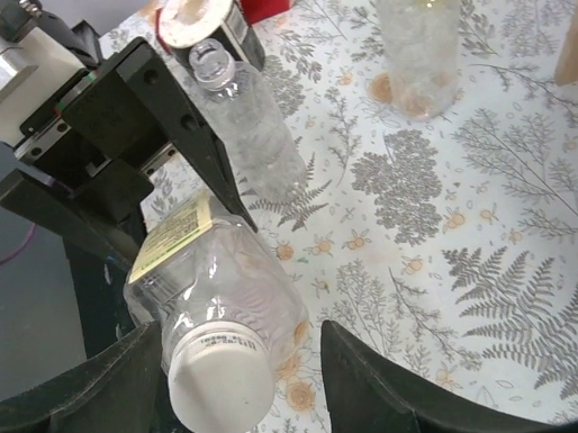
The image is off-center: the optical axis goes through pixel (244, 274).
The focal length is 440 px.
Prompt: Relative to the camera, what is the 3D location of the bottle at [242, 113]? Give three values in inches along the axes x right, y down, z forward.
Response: (-0.1, -5.2, 14.3)

